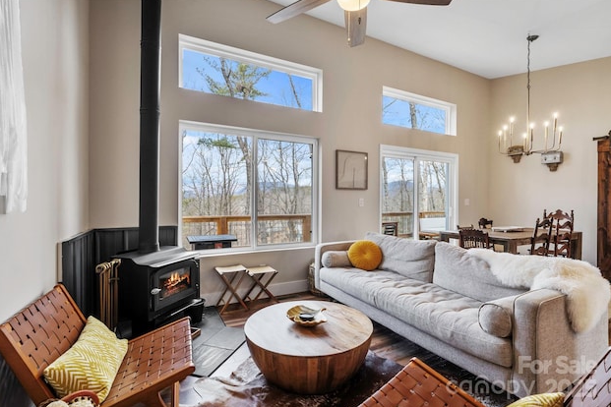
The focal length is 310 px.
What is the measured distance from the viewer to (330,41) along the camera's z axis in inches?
171

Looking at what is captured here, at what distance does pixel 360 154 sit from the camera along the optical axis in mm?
4616

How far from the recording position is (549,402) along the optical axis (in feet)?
2.92

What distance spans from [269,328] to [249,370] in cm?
41

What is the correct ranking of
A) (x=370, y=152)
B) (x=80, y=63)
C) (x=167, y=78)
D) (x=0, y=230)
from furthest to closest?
(x=370, y=152)
(x=167, y=78)
(x=80, y=63)
(x=0, y=230)

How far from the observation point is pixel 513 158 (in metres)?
6.00

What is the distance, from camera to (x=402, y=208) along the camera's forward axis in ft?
17.2

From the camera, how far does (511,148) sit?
5.97m

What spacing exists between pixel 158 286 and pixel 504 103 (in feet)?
22.1

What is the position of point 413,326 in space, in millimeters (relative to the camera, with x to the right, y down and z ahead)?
(825, 941, 2393)

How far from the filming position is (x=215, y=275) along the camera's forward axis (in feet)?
11.7

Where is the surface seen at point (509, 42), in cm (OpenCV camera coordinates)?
(310, -245, 478)

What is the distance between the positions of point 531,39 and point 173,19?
4.92m

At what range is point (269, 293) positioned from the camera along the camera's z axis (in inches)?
146

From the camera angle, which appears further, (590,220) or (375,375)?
(590,220)

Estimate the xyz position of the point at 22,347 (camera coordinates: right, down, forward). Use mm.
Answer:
(-1156, 588, 1277)

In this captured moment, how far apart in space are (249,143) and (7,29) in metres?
2.69

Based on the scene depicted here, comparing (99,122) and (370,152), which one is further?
(370,152)

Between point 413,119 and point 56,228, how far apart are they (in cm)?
506

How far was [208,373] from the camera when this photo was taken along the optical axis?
2222 millimetres

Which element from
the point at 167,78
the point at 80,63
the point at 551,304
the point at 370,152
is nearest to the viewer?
the point at 551,304

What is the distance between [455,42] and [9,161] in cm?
548
